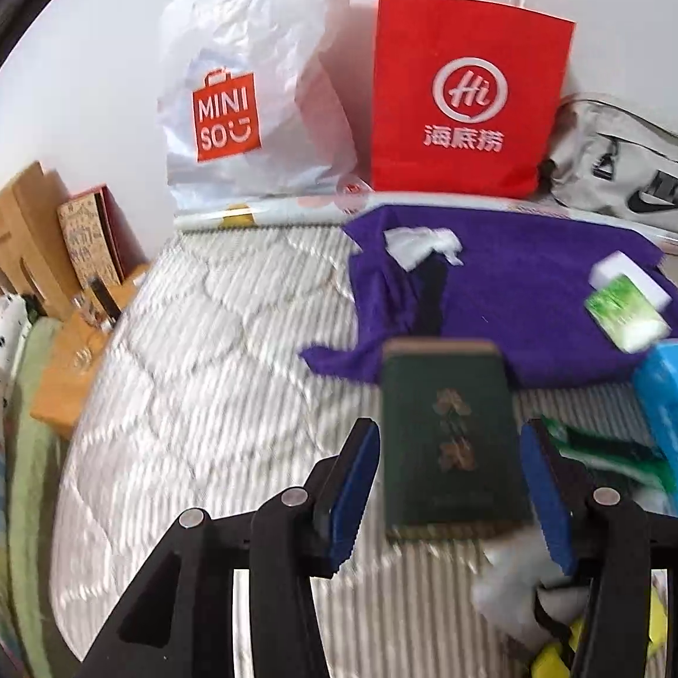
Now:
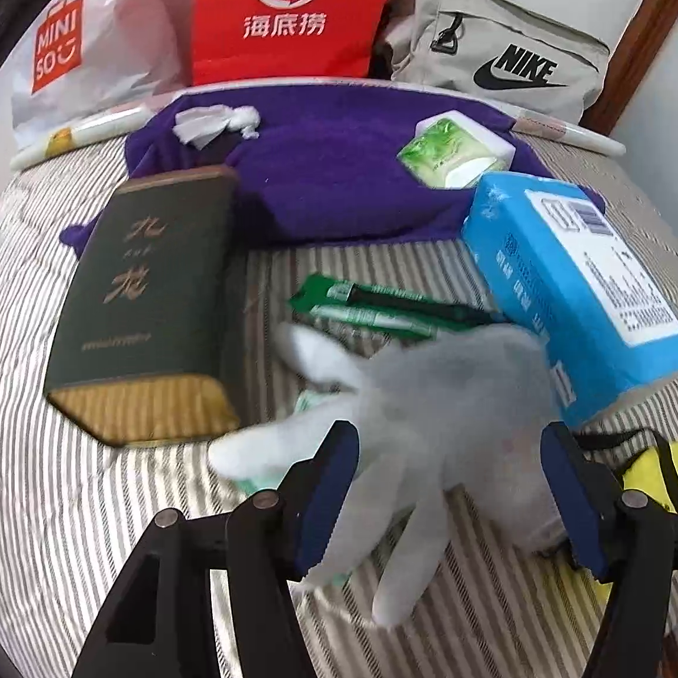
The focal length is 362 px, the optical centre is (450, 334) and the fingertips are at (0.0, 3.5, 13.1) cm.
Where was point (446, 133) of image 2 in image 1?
[624, 290]
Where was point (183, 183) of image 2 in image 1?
[463, 356]
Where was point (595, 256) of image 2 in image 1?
out of view
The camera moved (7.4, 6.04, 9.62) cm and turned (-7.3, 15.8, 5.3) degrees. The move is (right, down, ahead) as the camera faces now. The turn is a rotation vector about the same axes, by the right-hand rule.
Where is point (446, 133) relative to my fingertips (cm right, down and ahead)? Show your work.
In image 1: (624, 290)
Lens distortion: too large to triangulate
Estimated depth ≈ 25.4 cm
Right of the camera ≈ -0.3 cm
Down from the camera ≈ -15.8 cm
Offset = (right, down, depth) - fingertips = (-0.3, -15.8, 25.4) - (0.0, 3.5, 13.1) = (-0.3, -19.3, 12.3) cm
Between the fingers? no
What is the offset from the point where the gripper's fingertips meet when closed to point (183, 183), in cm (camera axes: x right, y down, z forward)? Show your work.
In image 1: (463, 356)
Lens distortion: too large to triangulate
Estimated depth ≈ 12.7 cm
Right of the camera ≈ -12.8 cm
Down from the camera ≈ -7.2 cm
Offset = (right, down, depth) - fingertips = (-12.8, -7.2, 12.7) - (0.0, 3.5, 13.1) = (-12.8, -10.7, -0.4) cm
Between the fingers? no
